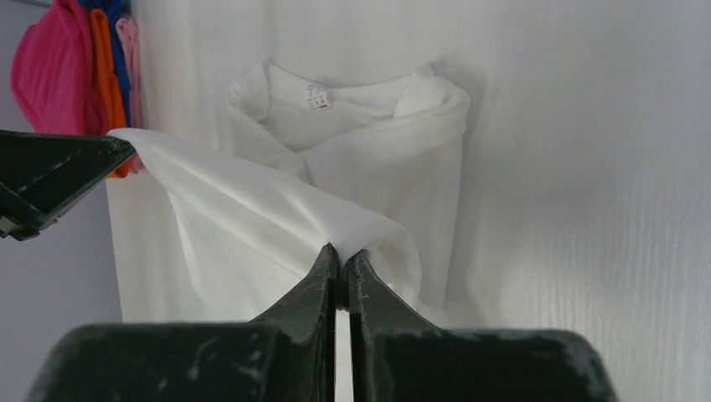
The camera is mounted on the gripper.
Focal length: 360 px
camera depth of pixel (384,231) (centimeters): 14.7
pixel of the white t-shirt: (369,167)
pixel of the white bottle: no white bottle visible
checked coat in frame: no
